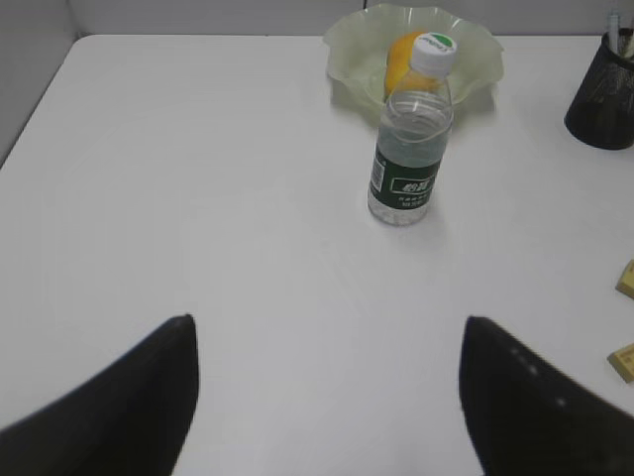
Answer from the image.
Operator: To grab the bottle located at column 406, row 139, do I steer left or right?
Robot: right
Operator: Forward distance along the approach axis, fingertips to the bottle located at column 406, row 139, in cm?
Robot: 28.0cm
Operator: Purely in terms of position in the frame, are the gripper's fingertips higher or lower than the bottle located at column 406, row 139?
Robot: lower
